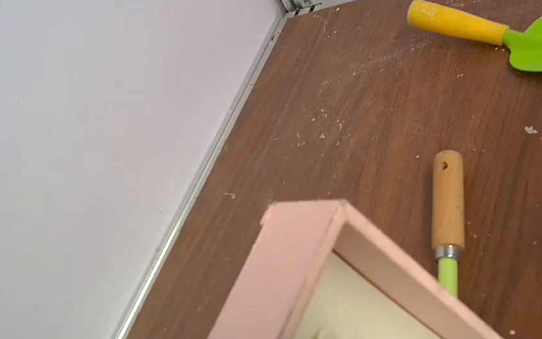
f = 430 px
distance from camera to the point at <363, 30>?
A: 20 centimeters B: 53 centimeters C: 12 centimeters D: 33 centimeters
B: 53 centimeters
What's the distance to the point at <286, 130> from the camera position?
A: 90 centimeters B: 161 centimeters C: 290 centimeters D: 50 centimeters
D: 50 centimeters
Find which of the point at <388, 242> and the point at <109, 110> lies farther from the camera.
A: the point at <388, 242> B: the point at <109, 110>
B: the point at <109, 110>
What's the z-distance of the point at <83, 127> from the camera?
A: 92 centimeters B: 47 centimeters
B: 47 centimeters
